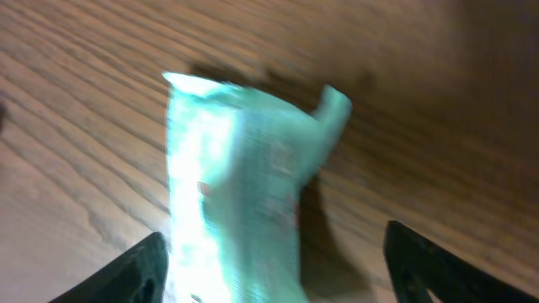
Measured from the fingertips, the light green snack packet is 1.6 inches away.
